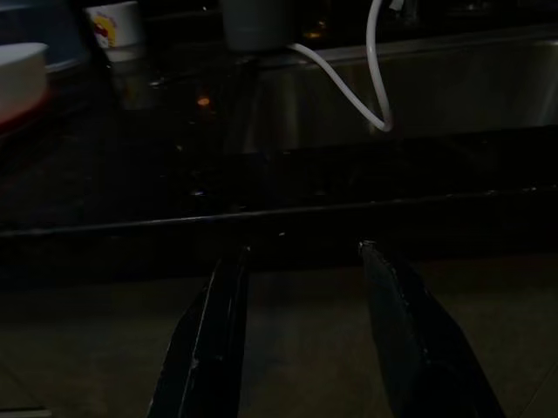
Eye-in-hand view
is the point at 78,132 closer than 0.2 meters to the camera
no

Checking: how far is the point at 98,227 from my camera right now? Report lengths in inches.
roughly 6.6 inches

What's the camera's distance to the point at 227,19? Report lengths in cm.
roughly 52.5 centimeters

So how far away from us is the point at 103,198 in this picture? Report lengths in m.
roughly 0.188 meters

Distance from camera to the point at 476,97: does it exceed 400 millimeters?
yes

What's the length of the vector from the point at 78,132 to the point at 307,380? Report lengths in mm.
roughly 277 millimeters

